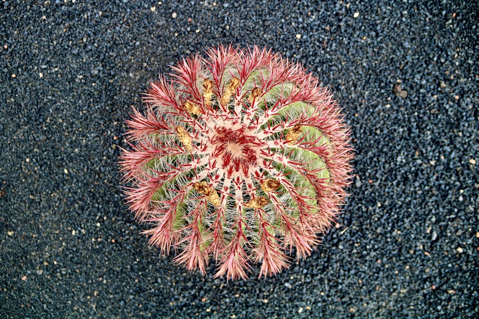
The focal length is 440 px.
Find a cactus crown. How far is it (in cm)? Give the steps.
Location: (236, 160)
Edges: (160, 248), (313, 76)
Span in pixels = √((313 - 160)² + (248 - 76)²) = 230 px
Actual span ≈ 31.0 cm
Depth = focal length · actual span / span in pixels = 440 · 31.0 / 230 = 59.3 cm
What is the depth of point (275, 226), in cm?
60.4
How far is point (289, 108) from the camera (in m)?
0.604
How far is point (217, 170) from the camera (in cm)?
56.3
